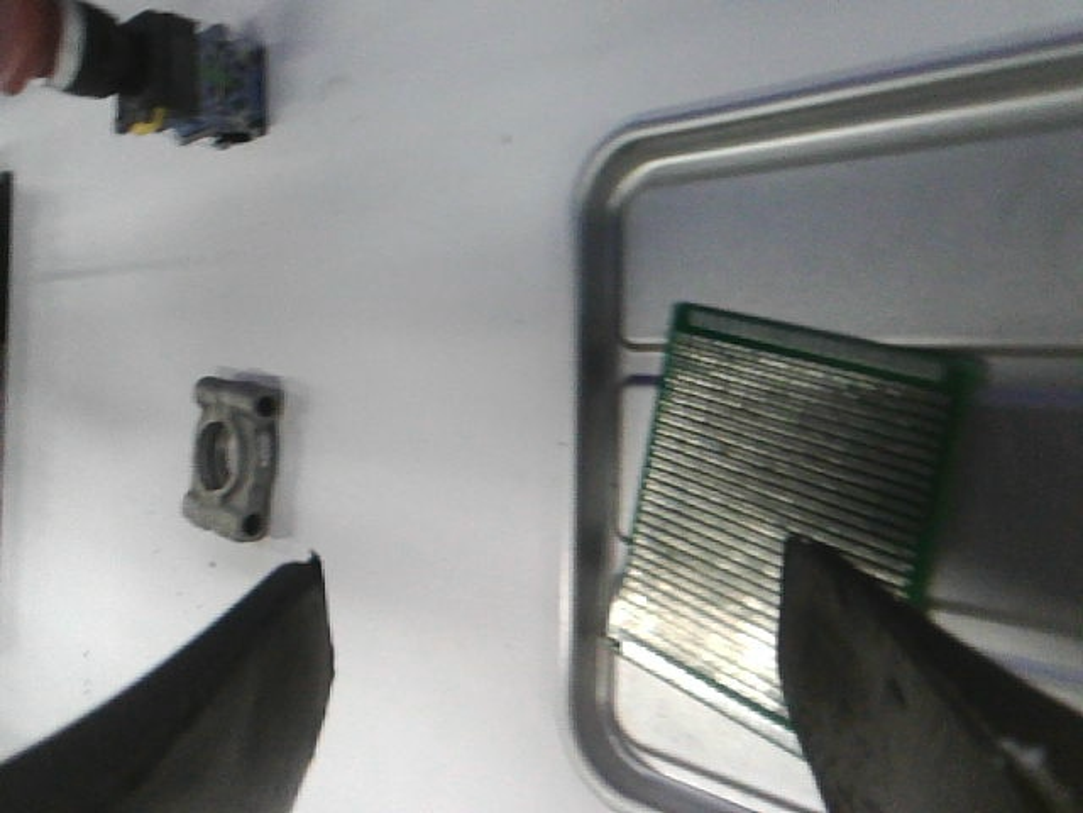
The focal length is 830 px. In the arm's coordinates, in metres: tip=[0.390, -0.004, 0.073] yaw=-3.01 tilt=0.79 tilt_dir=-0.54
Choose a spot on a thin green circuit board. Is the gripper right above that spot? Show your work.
Thin green circuit board: at (791, 431)
Where the gripper would land: (761, 569)
Offset right in the picture ≈ 0.009 m
Offset up in the picture ≈ 0.027 m
Picture right, in the arm's axes = (cos(yaw), sin(yaw)) = (cos(-3.01), sin(-3.01)) = (-0.991, -0.131)
Picture up, in the arm's axes = (-sin(yaw), cos(yaw)) = (0.131, -0.991)
Move = offset right × picture right + offset up × picture up = 0.009 × (-0.991, -0.131) + 0.027 × (0.131, -0.991) = (-0.005, -0.028) m
Target = tip + move = (0.390, -0.004) + (-0.005, -0.028) = (0.385, -0.032) m
Length of the move = √((-0.005)² + (-0.028)²) = 0.028 m
Lined up (within 0.02 m)? 0.028 ≥ 0.02, so no
